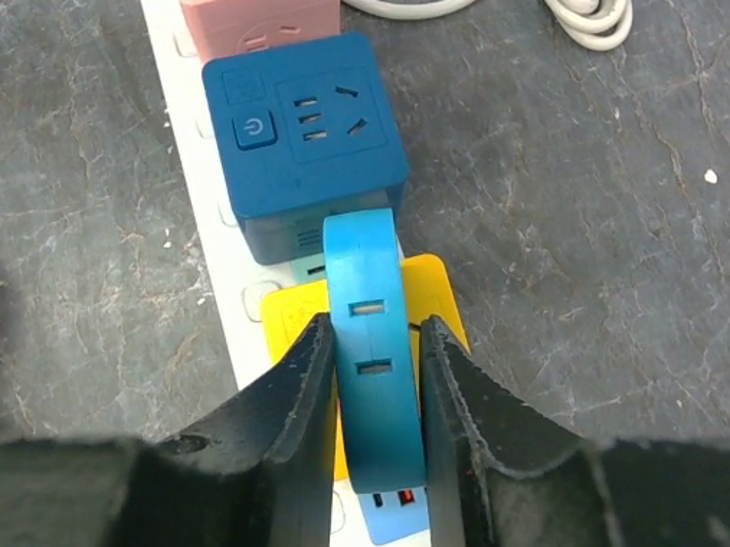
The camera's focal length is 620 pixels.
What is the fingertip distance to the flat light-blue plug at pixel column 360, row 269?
about 20 mm
